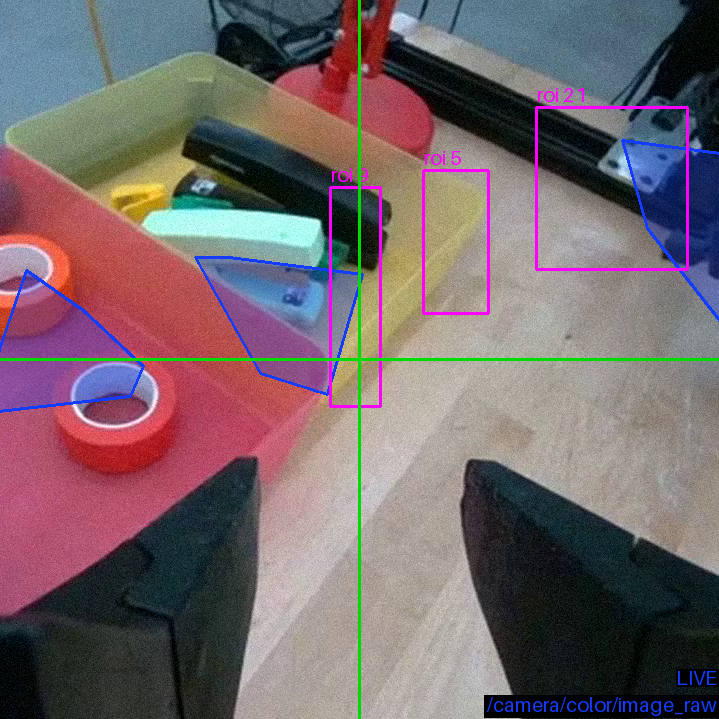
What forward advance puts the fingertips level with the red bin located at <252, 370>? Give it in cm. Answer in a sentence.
Projected onto the approach axis, the distance from the fingertips to the red bin located at <252, 370> comes to 22.9 cm.

